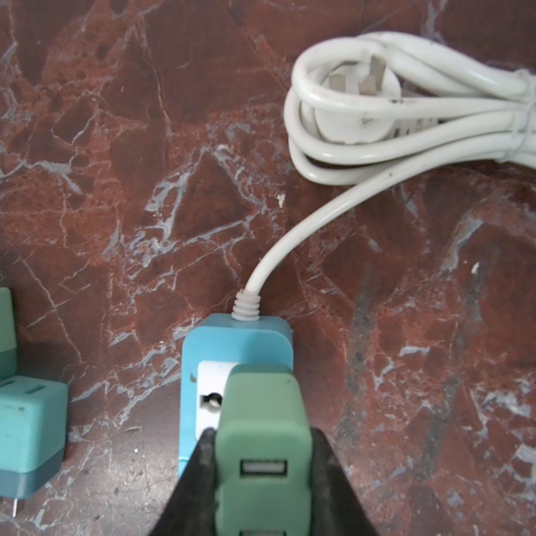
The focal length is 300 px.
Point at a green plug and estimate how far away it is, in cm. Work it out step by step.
Location: (265, 432)
Opposite edges: (215, 450), (311, 450)
Span in the image = 311 - 215 = 96 px
Actual span ≈ 2.5 cm
Depth = focal length * actual span / span in the image = 300 * 2.5 / 96 = 7.8 cm
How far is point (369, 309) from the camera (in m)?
0.156
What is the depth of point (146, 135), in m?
0.164
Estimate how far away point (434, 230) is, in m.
0.153
